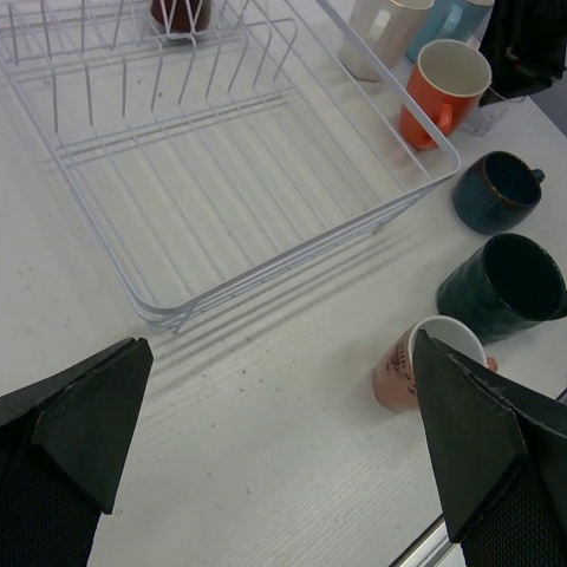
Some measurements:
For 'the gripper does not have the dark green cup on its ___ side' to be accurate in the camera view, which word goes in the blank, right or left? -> Left.
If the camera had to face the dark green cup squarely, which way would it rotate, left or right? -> Right.
